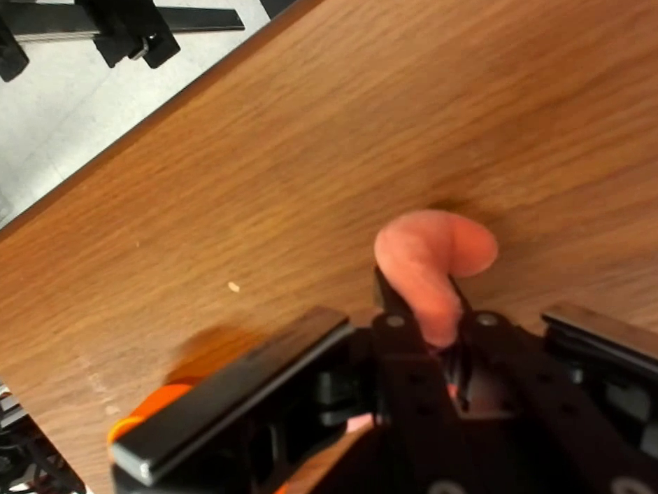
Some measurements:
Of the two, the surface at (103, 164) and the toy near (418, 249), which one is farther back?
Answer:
The surface at (103, 164)
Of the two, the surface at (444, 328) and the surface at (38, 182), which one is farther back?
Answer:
The surface at (38, 182)
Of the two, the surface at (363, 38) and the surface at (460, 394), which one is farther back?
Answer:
The surface at (363, 38)
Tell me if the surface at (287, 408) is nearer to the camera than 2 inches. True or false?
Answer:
False
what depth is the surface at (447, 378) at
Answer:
~3.9 inches
